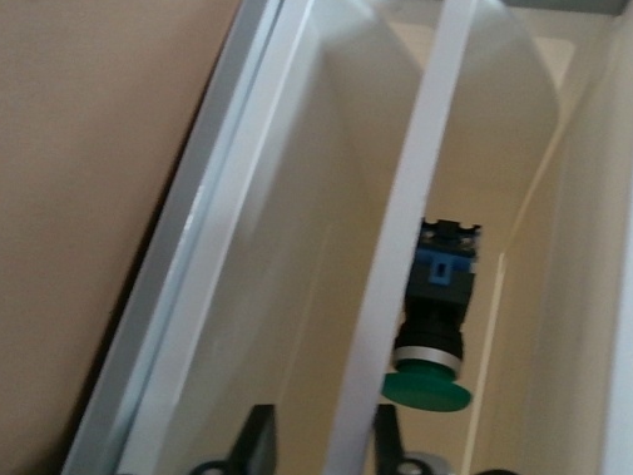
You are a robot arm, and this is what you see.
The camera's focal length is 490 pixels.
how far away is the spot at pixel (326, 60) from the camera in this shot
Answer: It's 21.8 cm away.
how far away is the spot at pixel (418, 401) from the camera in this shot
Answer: It's 19.7 cm away.
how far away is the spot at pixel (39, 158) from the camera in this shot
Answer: It's 12.2 cm away.
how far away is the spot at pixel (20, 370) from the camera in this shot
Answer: It's 13.0 cm away.
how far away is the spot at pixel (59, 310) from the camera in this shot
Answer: It's 13.8 cm away.
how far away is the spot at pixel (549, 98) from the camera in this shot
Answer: It's 22.8 cm away.
